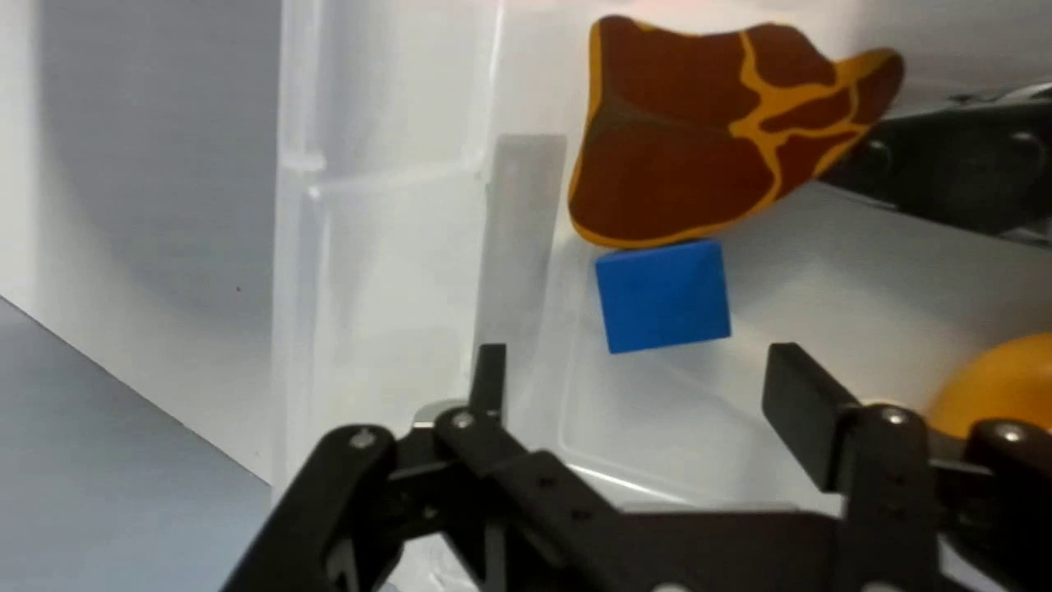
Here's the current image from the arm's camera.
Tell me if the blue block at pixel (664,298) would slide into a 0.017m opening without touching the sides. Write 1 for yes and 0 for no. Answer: 0
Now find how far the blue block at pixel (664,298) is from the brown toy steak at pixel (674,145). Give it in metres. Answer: Roughly 0.045m.
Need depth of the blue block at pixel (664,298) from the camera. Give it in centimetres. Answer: 18.0cm or so.
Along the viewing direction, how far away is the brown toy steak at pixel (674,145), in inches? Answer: It's 6.8in away.
